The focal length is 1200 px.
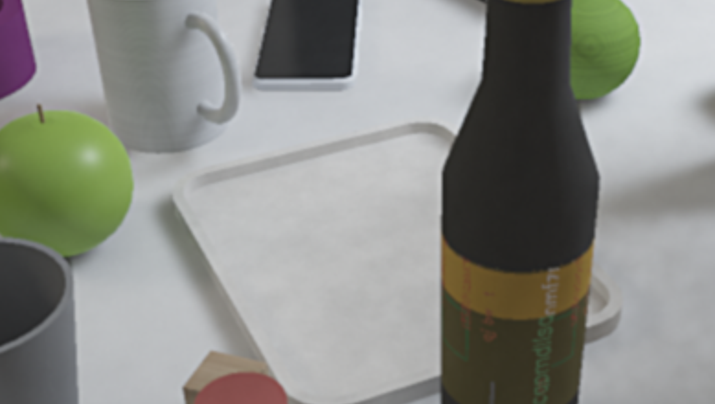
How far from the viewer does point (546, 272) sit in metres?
0.44

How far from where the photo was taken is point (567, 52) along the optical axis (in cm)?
41.5

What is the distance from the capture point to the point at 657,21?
879mm

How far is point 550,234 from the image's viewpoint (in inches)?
17.01

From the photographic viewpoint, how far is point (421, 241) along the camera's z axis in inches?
25.68

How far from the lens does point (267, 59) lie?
2.718 ft

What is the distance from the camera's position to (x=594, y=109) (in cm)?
77.3

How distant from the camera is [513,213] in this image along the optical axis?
0.43m

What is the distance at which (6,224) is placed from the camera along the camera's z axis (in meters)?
0.62
